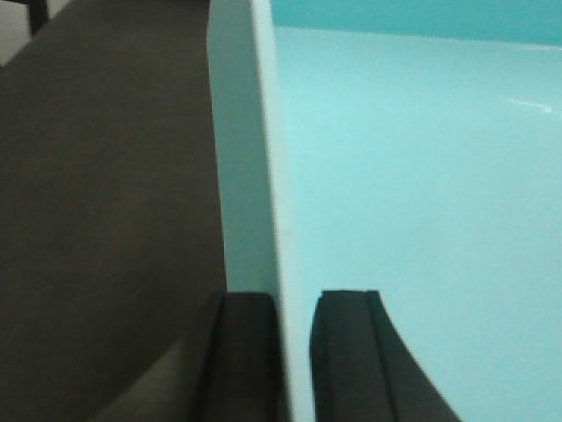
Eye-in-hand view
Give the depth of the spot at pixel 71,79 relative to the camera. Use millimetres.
771 mm from the camera.

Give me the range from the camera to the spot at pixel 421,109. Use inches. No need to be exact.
Depth: 9 in.

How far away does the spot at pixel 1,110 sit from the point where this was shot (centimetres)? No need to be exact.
The spot at pixel 1,110 sits about 69 cm away.

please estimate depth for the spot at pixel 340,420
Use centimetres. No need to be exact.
Depth: 7 cm.

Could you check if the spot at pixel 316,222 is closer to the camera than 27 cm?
yes

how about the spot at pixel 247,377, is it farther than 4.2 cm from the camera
yes

